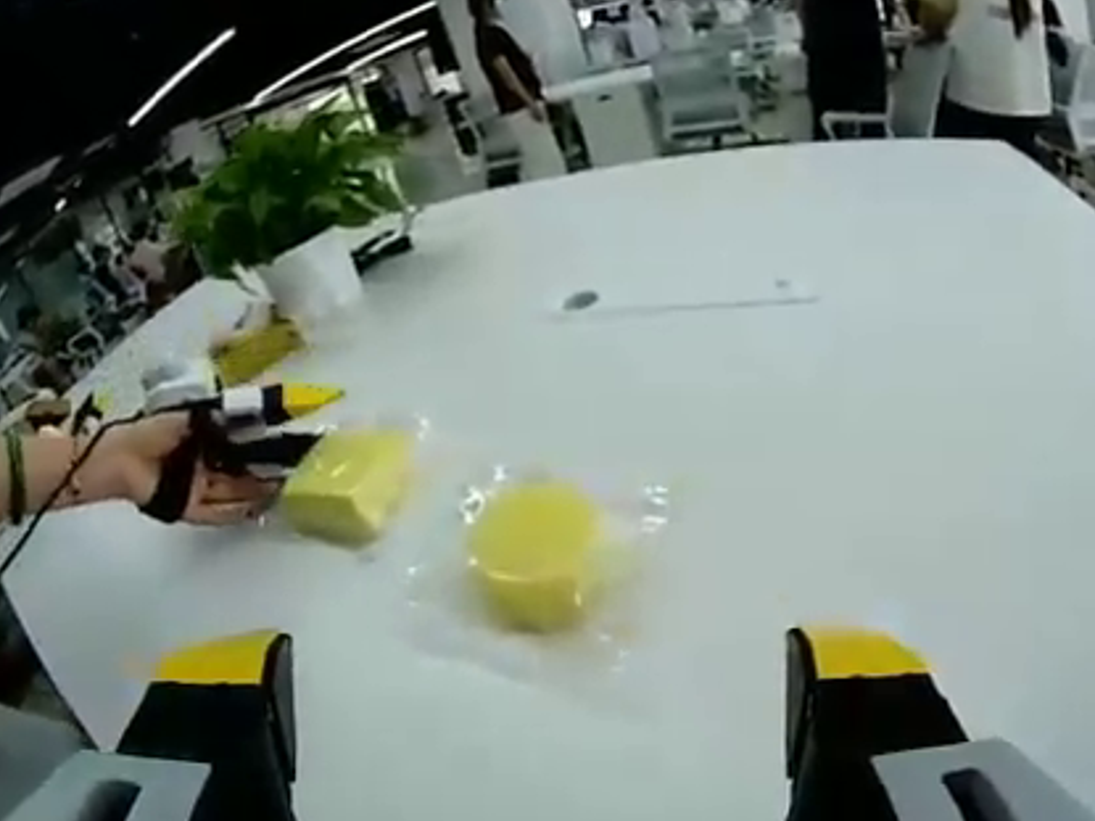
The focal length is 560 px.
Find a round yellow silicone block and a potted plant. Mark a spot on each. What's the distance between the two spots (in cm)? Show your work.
Round yellow silicone block: pixel (531, 542), depth ≈ 29.4 cm
Potted plant: pixel (304, 180), depth ≈ 70.5 cm
Offset across the image ≈ 50.9 cm
Depth offset = 70.5 − 29.4 = 41.1 cm
Total distance = √(offset across the image² + depth offset²) = √(50.9² + 41.1²) = 65.4 cm
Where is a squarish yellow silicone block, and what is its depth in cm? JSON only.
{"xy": [344, 494], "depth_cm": 37.4}
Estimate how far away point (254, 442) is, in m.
0.42
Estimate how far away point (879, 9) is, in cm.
174.1
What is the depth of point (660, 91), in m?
2.85
